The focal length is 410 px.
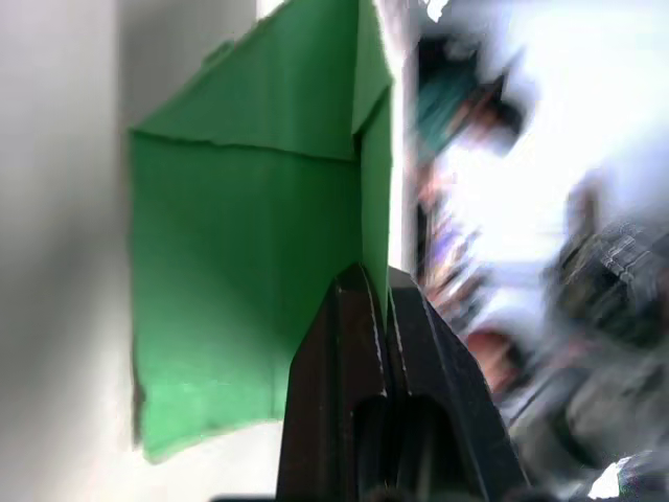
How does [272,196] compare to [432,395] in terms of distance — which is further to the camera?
[272,196]

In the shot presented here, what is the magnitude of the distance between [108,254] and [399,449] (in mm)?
70

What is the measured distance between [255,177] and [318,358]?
0.183 ft

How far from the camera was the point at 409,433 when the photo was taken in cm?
6.0

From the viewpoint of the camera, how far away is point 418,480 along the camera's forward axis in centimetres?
6.2

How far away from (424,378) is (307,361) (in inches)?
0.72

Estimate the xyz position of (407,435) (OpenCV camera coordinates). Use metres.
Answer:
(0.011, 0.027, 0.061)

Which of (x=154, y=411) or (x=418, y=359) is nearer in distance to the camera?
(x=418, y=359)

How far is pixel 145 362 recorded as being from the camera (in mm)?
95

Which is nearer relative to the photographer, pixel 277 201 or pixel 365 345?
pixel 365 345

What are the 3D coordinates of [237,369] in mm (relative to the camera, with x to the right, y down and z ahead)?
(-25, 31, 107)

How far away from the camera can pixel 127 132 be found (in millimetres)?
90

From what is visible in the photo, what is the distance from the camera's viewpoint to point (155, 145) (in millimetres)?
95

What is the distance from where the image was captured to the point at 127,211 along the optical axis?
0.297 feet

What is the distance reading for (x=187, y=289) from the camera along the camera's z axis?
9.9 cm

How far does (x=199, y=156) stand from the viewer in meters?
0.100

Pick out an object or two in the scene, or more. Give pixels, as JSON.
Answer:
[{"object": "green paper", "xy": [251, 240]}]
